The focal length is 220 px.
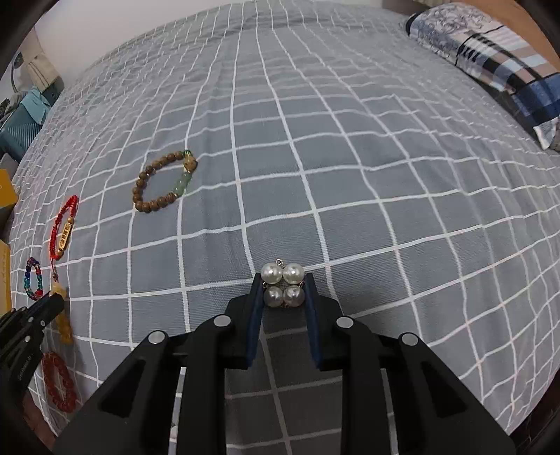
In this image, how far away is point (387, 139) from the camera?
6.83 inches

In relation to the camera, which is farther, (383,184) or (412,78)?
(412,78)

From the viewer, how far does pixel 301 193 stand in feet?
0.50

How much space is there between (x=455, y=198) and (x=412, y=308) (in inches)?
4.16

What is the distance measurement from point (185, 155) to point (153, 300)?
0.400 ft

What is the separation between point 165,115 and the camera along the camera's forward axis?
21.6 cm

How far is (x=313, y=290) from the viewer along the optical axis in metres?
0.10

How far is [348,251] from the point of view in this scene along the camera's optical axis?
0.13 meters

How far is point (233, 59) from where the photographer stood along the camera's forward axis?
1.040 feet

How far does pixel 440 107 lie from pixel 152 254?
14.26 inches

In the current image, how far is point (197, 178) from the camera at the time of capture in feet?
0.53

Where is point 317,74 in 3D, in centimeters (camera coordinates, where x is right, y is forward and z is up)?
(4.5, 24.9, 21.9)

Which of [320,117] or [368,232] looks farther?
[320,117]

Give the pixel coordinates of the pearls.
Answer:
(282, 284)

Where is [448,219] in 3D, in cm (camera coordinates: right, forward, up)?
(13.0, 13.7, 0.7)

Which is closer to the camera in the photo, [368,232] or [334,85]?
[368,232]

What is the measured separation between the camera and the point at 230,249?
13.5 cm
